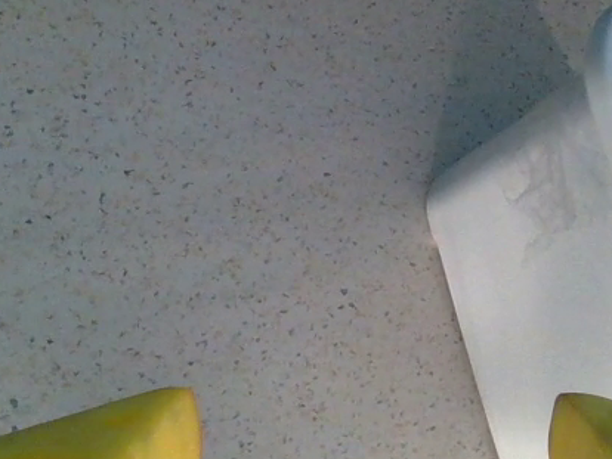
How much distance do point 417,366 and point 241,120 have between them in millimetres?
176

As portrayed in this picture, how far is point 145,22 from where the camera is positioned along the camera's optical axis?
0.326 meters

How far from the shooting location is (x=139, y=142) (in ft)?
1.027

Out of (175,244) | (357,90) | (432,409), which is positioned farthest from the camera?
(357,90)

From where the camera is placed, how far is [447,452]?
33.2cm

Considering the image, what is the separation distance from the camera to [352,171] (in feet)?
1.138

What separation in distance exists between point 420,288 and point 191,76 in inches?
7.17

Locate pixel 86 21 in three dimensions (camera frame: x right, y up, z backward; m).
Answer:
(-0.117, 0.112, -0.317)

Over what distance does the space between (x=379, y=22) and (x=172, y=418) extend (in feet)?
1.105

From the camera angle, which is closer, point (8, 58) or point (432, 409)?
point (8, 58)

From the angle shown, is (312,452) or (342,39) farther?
(342,39)

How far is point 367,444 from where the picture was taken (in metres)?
0.319

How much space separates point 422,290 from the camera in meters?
0.346

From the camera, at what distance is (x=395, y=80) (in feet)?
1.206

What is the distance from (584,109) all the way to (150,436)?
0.191 metres

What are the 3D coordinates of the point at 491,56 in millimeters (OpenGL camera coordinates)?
(133, 124, -396)

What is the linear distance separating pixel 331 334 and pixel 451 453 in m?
0.101

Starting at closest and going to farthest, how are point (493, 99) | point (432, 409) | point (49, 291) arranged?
1. point (49, 291)
2. point (432, 409)
3. point (493, 99)

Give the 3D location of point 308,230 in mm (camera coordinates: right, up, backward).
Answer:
(2, -1, -332)

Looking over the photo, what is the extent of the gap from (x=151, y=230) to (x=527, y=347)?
0.653 feet

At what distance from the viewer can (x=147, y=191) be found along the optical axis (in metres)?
0.310

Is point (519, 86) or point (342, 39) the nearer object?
point (342, 39)

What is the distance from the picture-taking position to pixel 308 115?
0.345m
